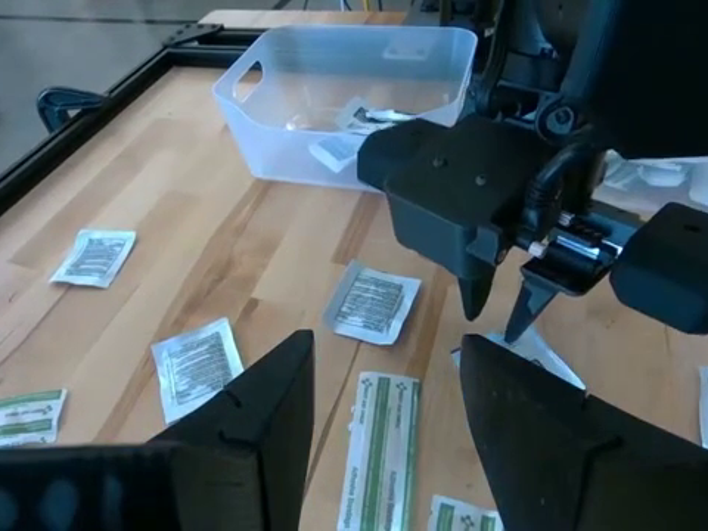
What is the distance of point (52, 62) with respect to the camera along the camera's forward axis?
2.84 metres

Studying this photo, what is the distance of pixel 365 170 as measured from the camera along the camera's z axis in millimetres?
267

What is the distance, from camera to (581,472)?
2.42 inches

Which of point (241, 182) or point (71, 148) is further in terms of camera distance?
point (71, 148)

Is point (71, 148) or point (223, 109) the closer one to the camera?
point (223, 109)

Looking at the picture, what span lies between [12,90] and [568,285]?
3.31m

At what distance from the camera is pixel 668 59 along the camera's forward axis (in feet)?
0.38

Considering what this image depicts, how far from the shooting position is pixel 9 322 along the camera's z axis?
33.9 cm

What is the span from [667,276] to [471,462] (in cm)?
13.2

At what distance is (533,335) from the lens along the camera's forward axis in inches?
11.43

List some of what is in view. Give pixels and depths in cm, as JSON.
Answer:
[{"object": "green-and-white strip", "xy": [378, 444], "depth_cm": 25.3}]

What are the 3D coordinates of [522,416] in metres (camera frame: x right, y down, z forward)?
(0.027, 0.024, 0.077)

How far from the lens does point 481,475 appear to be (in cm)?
23.9

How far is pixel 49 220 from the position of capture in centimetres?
41.5

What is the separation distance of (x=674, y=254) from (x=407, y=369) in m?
0.15

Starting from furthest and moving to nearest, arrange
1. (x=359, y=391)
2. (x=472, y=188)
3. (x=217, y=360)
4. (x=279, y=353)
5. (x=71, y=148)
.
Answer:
(x=71, y=148)
(x=217, y=360)
(x=359, y=391)
(x=472, y=188)
(x=279, y=353)

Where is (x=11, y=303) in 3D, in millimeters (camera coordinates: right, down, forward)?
(-257, 28, 352)

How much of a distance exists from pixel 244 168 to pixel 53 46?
3.42 m
